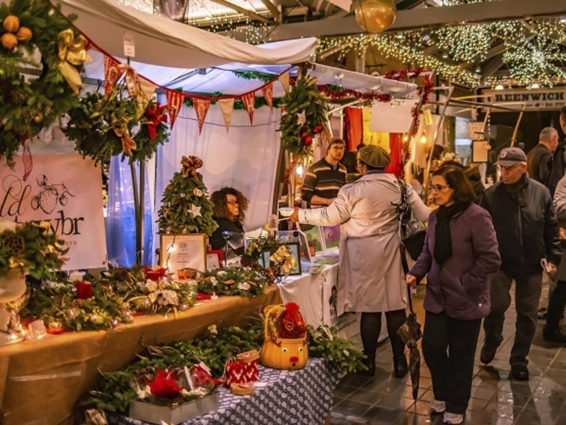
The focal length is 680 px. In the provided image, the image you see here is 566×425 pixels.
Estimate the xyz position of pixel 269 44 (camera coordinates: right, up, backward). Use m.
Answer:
(-0.10, 1.19, -4.81)

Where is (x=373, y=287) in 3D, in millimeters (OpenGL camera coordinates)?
(674, -557, -5056)

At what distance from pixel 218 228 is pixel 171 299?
4.59 feet

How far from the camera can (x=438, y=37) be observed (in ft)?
45.6

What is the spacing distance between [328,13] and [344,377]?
23.1ft

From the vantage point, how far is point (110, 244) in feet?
17.3

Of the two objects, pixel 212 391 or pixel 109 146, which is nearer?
pixel 212 391

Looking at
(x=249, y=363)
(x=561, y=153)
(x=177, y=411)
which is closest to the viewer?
(x=177, y=411)

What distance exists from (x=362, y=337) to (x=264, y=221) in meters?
1.50

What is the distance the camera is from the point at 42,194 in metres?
3.68

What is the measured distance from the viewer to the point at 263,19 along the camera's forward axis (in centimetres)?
1054

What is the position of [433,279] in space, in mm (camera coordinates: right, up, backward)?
(922, -410, -4159)

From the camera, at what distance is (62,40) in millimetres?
2407

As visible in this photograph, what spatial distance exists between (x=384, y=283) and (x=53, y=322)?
2.74m

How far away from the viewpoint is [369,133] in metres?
9.41

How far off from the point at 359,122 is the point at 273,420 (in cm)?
617

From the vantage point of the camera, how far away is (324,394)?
386 centimetres

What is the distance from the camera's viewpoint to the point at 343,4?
4.70 meters

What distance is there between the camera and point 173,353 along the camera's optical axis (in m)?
3.28

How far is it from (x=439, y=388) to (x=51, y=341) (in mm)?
2565

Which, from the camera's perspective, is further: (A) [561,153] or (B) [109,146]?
(A) [561,153]

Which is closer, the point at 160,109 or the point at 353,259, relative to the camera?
the point at 160,109

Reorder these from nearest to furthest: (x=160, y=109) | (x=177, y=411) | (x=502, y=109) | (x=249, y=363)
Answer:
1. (x=177, y=411)
2. (x=249, y=363)
3. (x=160, y=109)
4. (x=502, y=109)
